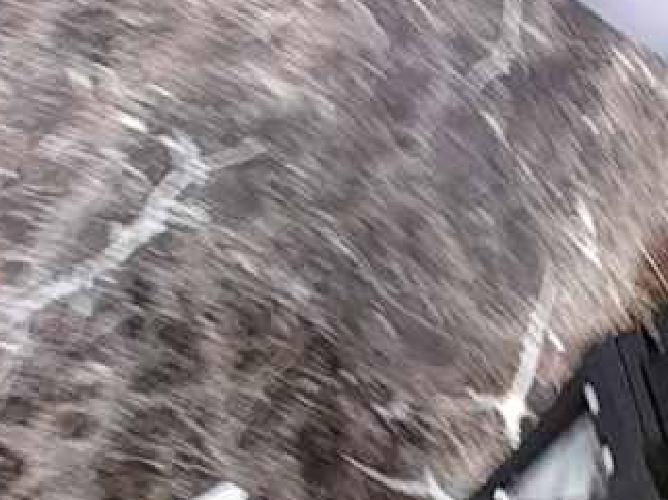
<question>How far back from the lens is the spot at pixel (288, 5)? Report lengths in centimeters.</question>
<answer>About 48.1cm</answer>
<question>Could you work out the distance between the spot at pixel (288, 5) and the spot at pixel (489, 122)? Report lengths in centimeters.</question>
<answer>About 16.2cm</answer>
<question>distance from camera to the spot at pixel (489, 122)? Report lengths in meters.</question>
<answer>About 0.480m</answer>
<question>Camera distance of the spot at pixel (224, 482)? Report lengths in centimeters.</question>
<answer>About 30.7cm</answer>
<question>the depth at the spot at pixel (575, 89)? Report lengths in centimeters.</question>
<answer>About 53.6cm</answer>
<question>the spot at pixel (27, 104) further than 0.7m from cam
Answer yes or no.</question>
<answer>No</answer>
